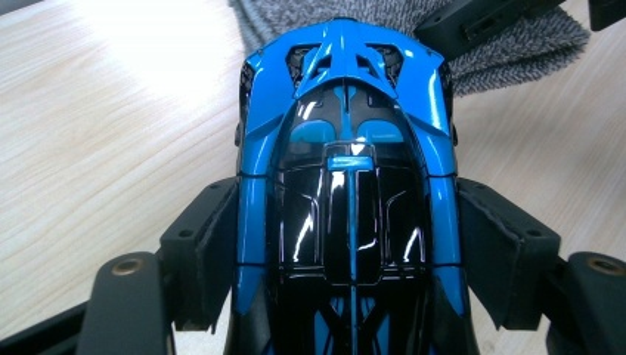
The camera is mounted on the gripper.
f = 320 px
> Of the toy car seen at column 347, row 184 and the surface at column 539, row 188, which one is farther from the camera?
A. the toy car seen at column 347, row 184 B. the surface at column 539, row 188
B
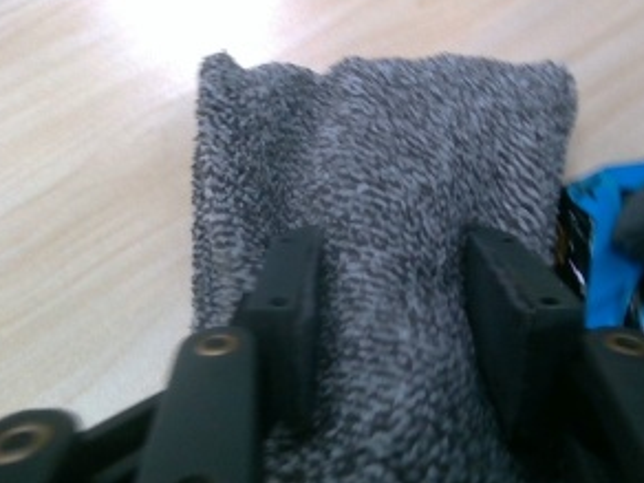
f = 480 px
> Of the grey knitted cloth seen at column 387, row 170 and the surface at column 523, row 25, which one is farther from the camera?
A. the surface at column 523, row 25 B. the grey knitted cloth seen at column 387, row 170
A
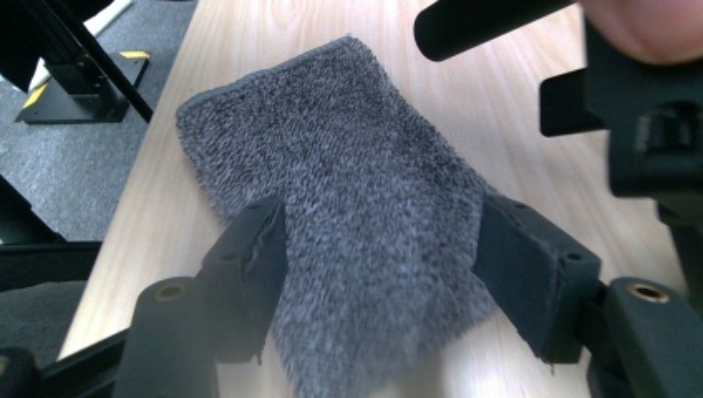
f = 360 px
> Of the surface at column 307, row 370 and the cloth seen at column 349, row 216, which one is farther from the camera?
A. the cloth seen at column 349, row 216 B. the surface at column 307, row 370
A
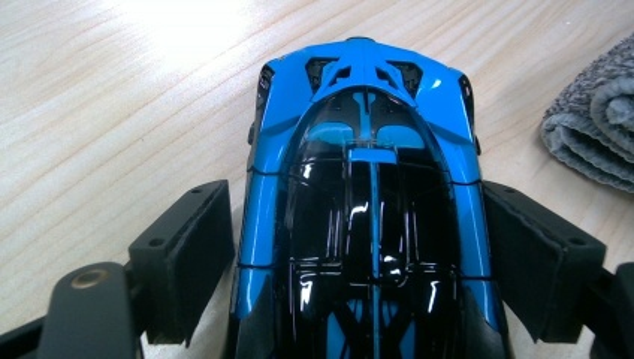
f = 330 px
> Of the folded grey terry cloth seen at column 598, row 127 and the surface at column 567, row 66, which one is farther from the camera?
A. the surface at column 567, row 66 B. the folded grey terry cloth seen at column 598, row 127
A
